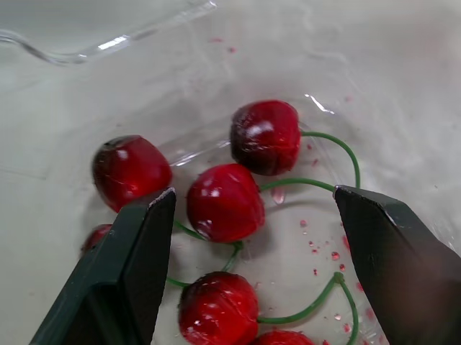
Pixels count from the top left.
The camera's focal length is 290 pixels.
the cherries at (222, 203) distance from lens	10.1cm
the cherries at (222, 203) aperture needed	2.9cm
